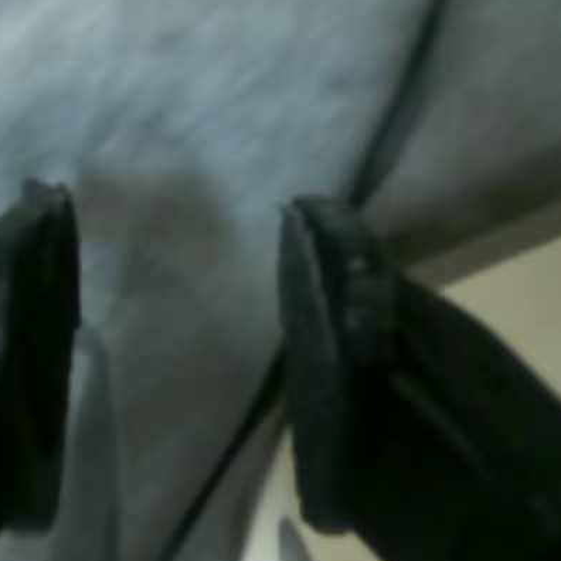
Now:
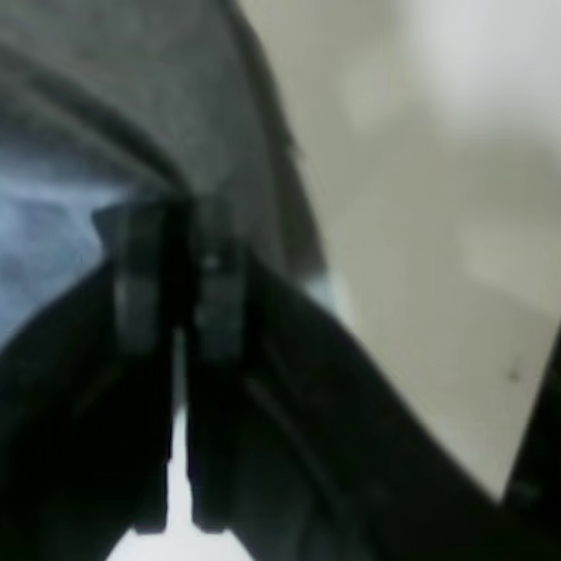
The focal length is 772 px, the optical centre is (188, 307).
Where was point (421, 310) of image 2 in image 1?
out of view
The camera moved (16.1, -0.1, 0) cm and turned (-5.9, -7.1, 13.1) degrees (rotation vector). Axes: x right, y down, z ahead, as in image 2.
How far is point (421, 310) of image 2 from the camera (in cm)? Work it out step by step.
Match in image 1: out of view, so can't triangulate
Estimated depth ~ 16.2 cm
